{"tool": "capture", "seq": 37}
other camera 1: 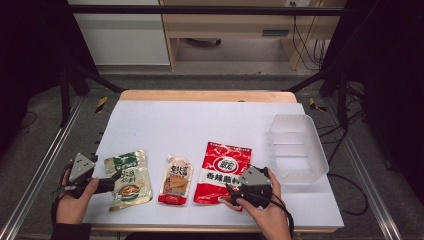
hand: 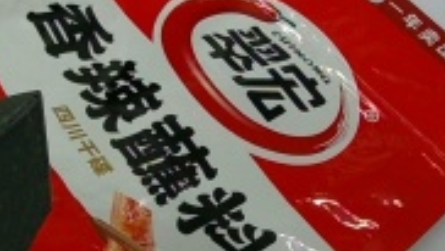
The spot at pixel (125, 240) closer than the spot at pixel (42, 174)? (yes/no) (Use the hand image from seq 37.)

no

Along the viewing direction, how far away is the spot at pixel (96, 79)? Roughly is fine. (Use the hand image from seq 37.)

about 169 millimetres

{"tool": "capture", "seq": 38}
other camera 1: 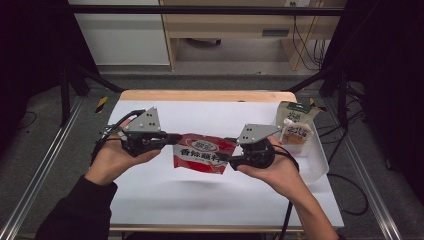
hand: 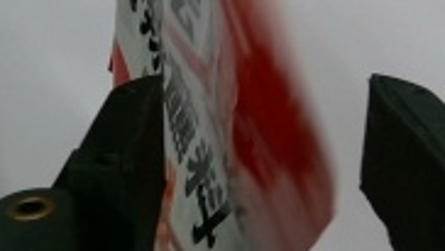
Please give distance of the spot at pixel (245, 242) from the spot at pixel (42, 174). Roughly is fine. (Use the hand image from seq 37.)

about 72 millimetres

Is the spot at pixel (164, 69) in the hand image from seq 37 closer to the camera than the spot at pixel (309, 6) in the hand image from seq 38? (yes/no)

yes

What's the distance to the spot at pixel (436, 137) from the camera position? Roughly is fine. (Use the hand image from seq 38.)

about 79 millimetres

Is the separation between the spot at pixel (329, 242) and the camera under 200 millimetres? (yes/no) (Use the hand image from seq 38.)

no

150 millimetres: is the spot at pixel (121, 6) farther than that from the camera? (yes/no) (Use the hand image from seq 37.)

yes

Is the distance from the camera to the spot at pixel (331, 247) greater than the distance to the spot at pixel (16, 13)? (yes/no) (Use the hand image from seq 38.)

no

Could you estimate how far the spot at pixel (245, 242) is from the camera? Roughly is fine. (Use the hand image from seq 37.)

about 151 millimetres

